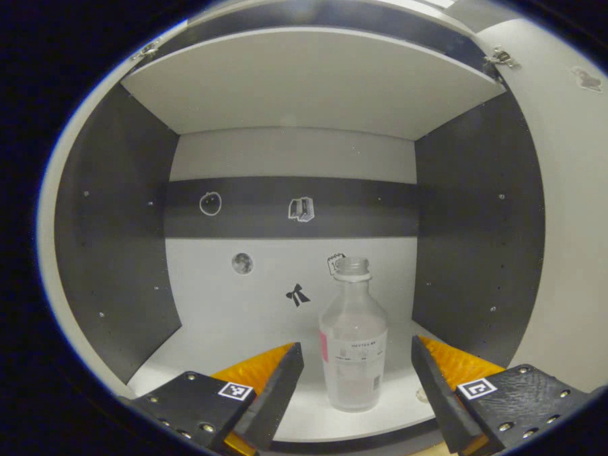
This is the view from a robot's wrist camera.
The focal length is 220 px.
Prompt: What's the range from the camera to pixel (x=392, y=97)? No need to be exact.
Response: It's roughly 0.25 m from the lens.

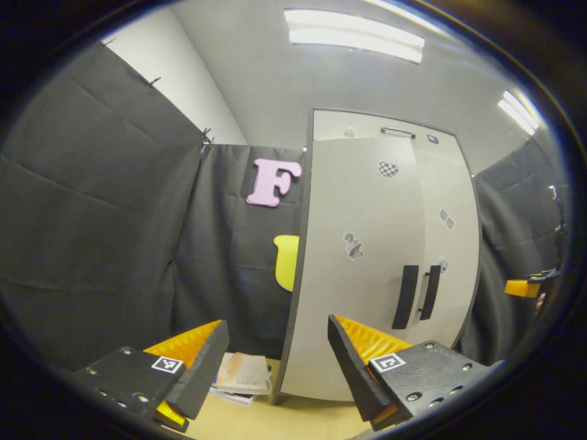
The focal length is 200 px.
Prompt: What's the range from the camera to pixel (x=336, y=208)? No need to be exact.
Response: It's roughly 0.43 m from the lens.

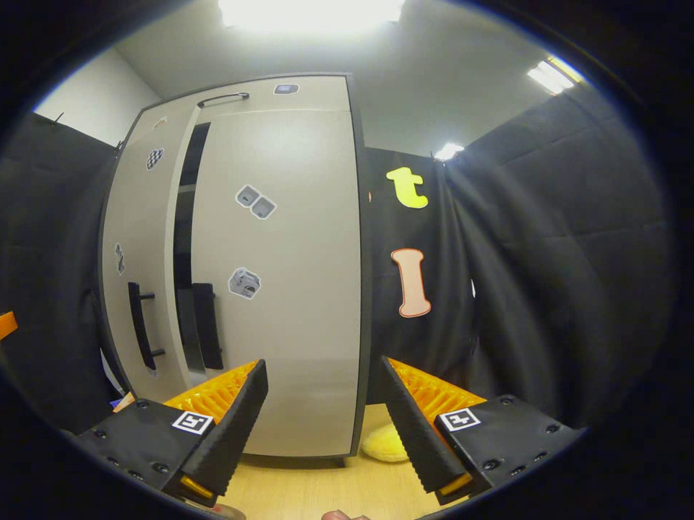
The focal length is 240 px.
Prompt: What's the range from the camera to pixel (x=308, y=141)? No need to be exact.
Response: It's roughly 0.30 m from the lens.

